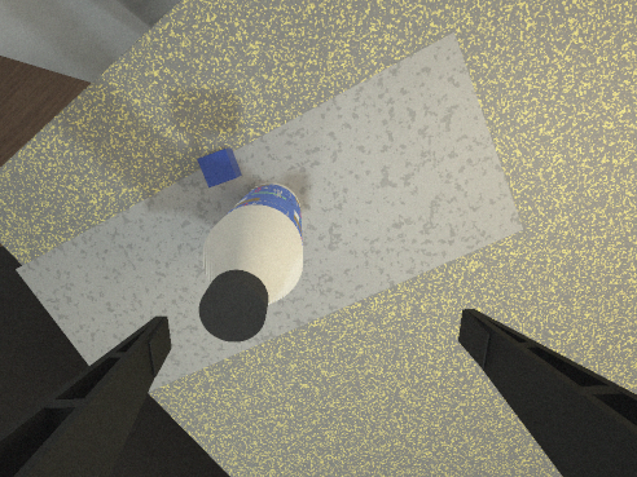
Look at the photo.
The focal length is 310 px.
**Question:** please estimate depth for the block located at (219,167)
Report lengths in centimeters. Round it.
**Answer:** 29 cm.

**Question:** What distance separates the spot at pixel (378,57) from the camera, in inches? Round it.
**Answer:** 12 in.

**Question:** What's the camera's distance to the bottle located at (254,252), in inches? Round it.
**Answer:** 6 in.

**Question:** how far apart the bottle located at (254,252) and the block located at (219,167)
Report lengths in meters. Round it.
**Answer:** 0.16 m.

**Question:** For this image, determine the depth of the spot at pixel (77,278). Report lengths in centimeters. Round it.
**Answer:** 34 cm.

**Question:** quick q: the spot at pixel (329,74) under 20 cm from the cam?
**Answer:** No.

